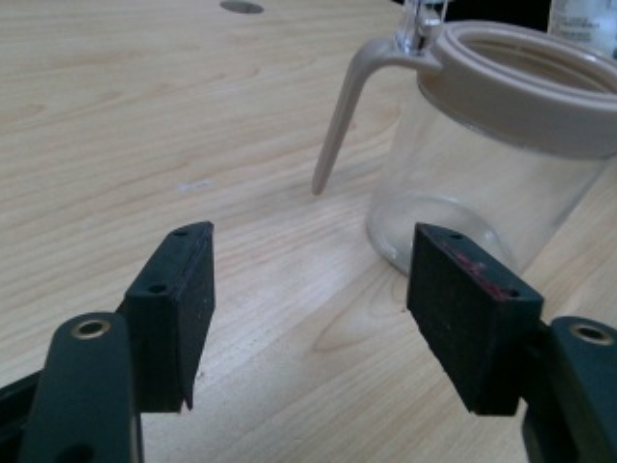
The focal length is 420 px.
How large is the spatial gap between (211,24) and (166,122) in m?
0.202

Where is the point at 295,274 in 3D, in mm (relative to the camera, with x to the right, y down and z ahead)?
(-6, 19, 184)

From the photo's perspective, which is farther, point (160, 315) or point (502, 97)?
point (502, 97)

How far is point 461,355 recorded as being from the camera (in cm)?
8.2

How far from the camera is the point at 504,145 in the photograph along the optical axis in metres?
0.147

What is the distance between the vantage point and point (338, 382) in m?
0.151

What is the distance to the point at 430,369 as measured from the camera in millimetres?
163

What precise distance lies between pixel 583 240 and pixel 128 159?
257 mm

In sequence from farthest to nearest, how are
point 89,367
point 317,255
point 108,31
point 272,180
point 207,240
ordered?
point 108,31 → point 272,180 → point 317,255 → point 207,240 → point 89,367

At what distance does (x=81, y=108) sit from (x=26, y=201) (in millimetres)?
92

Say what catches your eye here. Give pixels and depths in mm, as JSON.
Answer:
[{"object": "jar", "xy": [482, 184], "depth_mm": 160}]

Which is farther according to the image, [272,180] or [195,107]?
[195,107]

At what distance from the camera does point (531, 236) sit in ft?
0.570

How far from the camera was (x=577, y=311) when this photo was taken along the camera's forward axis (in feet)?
0.666

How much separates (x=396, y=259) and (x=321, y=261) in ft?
0.114

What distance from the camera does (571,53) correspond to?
0.181m

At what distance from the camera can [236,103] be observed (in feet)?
0.954

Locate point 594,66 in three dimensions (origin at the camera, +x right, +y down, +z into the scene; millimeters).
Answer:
(112, -65, 174)
